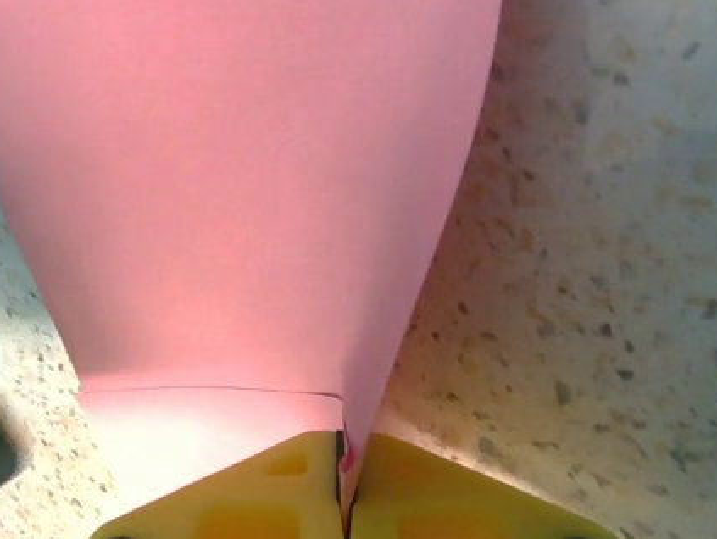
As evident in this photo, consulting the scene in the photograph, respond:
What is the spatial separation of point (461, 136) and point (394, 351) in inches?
1.35

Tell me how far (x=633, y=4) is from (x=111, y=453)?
0.143m

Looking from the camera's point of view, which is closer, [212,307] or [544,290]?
[544,290]

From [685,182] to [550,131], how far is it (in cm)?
1.5

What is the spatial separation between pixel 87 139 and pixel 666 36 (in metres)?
0.094

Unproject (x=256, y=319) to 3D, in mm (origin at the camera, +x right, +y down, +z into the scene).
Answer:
(-17, 8, 112)

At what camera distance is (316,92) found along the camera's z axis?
90 millimetres

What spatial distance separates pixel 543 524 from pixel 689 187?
3.8cm

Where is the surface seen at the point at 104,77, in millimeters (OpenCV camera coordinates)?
(-43, -32, 108)

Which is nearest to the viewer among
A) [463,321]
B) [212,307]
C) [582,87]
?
[582,87]

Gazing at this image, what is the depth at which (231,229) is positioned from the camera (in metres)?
0.107

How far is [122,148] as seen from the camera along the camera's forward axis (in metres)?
0.112

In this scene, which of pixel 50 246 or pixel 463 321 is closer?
pixel 463 321

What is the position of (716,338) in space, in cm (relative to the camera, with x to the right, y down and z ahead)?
(3.9, 0.7, 7.4)

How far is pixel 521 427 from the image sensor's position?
0.093 metres

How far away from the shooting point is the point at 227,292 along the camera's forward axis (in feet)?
0.368

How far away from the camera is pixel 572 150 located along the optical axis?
0.075 m

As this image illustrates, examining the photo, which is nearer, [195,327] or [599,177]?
[599,177]

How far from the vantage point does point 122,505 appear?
0.174m

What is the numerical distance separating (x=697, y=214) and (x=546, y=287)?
2.0cm

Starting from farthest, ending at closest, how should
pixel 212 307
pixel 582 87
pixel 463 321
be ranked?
1. pixel 212 307
2. pixel 463 321
3. pixel 582 87

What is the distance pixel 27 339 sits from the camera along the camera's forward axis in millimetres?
174

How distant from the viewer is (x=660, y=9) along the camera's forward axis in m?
0.065
